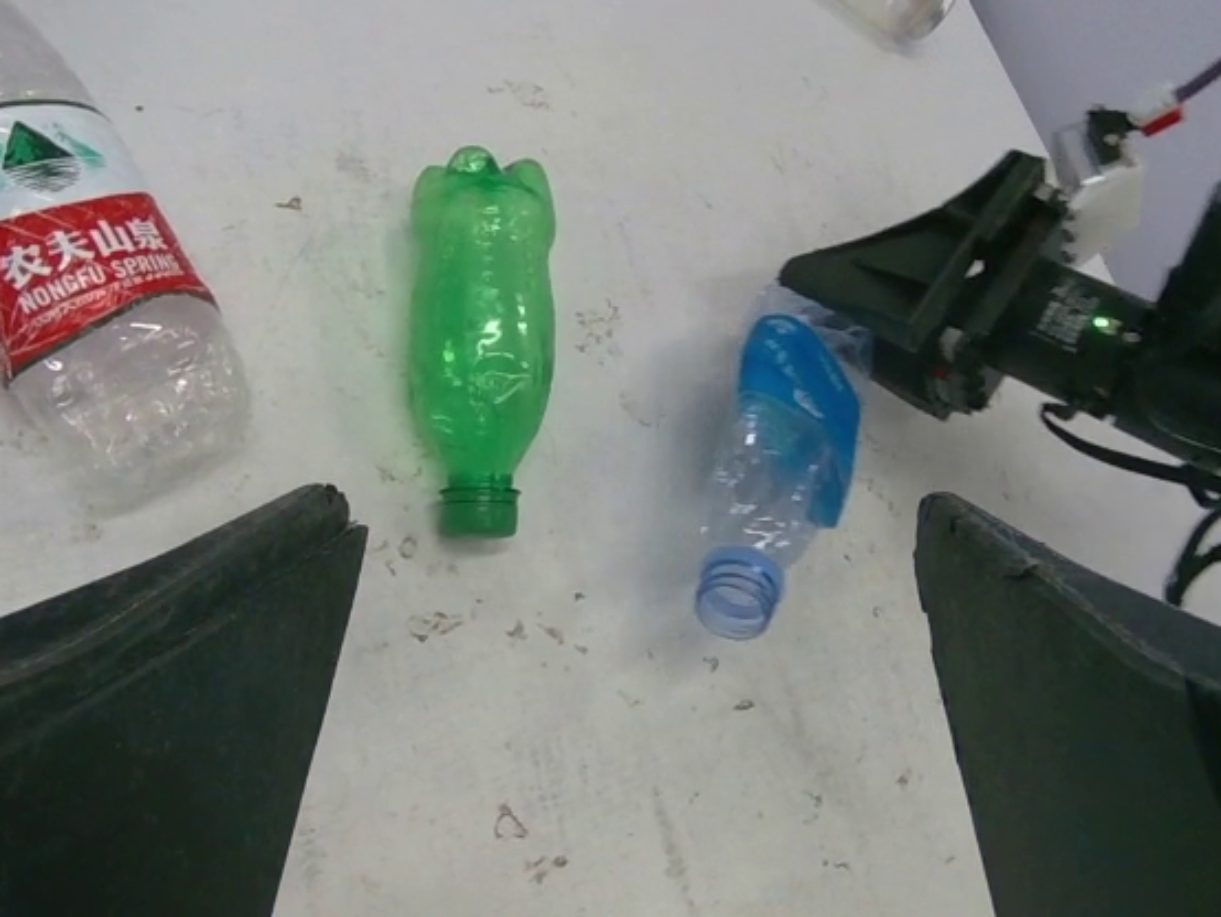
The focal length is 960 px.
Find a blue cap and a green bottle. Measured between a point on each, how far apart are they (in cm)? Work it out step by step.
Blue cap: at (741, 576), depth ≈ 37.2 cm
Green bottle: at (483, 331), depth ≈ 37.8 cm
Offset in the image plane ≈ 13.9 cm
Depth offset = 37.8 - 37.2 = 0.6 cm
Straight-line distance = √(offset in the image plane² + depth offset²) = √(13.9² + 0.6²) = 13.9 cm
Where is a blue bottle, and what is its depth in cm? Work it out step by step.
Location: (787, 452)
Opposite edges: (721, 455), (850, 486)
Size in the image = √((850 - 721)² + (486 - 455)²) = 133 px
Physical size ≈ 5.6 cm
Depth = focal length · physical size / size in the image = 960 · 5.6 / 133 = 40.4 cm
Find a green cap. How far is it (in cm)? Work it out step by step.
Location: (477, 508)
Opposite edges: (439, 513), (516, 513)
Size in the image = 516 - 439 = 77 px
Physical size ≈ 3.0 cm
Depth = focal length · physical size / size in the image = 960 · 3.0 / 77 = 37.4 cm
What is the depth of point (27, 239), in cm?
30.1
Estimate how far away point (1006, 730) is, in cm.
10.9
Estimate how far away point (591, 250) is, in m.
0.497
